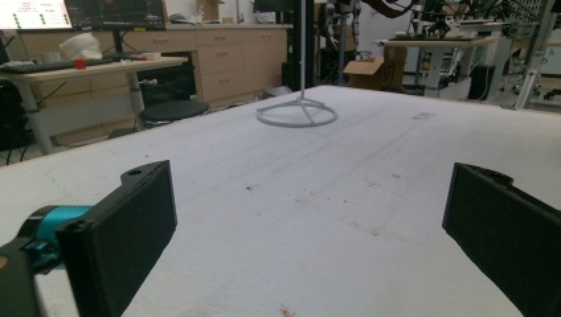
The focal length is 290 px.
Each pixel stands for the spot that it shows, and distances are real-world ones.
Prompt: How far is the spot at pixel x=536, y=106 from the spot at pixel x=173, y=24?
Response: 3.54 metres

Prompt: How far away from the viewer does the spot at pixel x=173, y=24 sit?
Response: 2.49 metres

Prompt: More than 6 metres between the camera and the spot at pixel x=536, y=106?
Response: no

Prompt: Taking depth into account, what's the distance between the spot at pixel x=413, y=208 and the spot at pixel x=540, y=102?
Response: 3.72 metres

